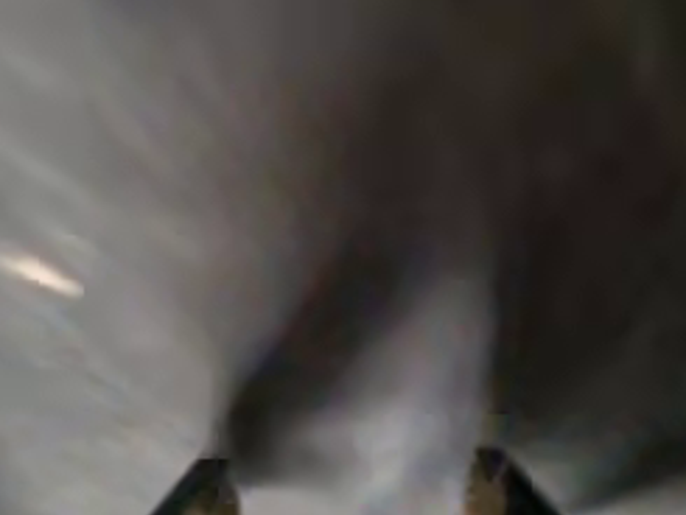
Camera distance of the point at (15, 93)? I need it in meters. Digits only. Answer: 0.101
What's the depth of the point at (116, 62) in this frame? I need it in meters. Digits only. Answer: 0.099
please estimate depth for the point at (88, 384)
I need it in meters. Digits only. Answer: 0.120
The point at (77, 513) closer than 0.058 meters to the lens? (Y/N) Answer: N
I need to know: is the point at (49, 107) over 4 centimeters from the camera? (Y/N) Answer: Y
